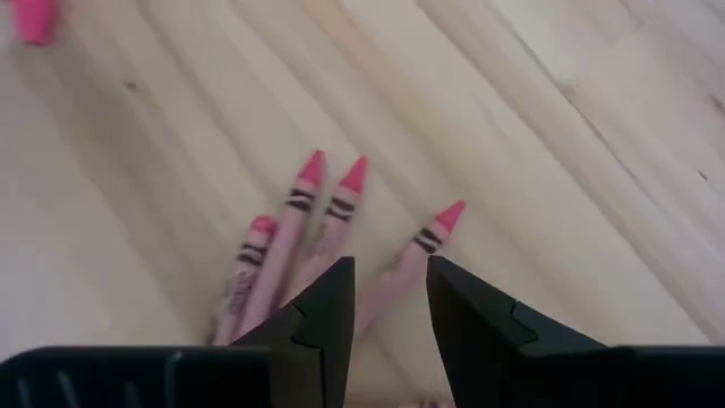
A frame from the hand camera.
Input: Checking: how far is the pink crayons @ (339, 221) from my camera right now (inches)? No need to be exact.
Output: 5 inches.
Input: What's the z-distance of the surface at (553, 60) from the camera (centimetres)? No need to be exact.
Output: 15 centimetres.
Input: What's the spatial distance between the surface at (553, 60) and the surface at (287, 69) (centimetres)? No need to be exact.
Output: 11 centimetres.
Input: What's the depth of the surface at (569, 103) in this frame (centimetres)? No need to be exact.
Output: 14 centimetres.
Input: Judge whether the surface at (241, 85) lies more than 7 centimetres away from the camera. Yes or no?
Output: Yes.
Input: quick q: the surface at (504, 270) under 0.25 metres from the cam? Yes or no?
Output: Yes.
